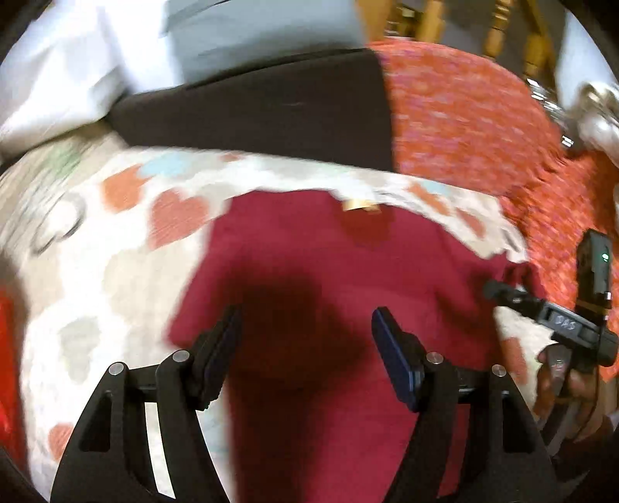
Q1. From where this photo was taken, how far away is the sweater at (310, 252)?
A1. 26.7cm

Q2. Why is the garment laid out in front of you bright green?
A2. It isn't green; the garment is dark red.

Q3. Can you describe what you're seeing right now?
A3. A dark red garment is spread out on a pale cloth patterned with colourful hearts, with my black gripper in front of it, another black device held in a hand at the right, and some orange textured fabric behind.

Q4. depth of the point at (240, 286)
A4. 22.0cm

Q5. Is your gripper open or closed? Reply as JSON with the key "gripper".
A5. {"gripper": "open"}

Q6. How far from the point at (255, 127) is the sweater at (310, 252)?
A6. 26.8cm

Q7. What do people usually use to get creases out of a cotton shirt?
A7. A hot iron or steamer

